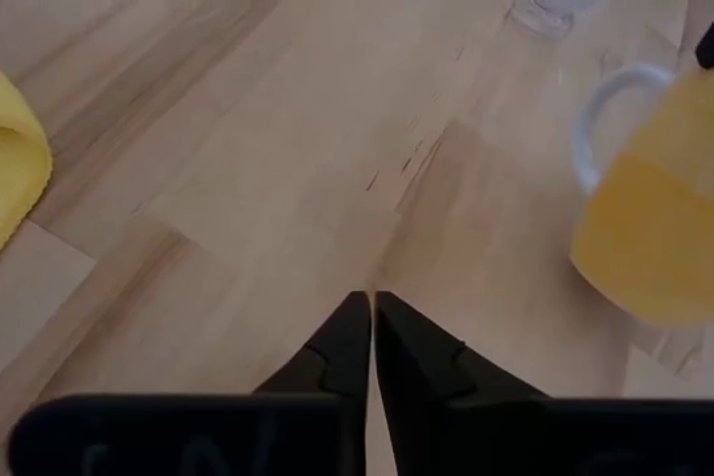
If the picture stays fixed, which way must the frame move to put the mug at pixel column 665, row 237 in the centre, right or left? Answer in JSON.
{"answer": "right"}
Would a small move of the gripper to the camera's right take it farther from the mug at pixel column 665, row 237? Answer in JSON.
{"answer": "no"}
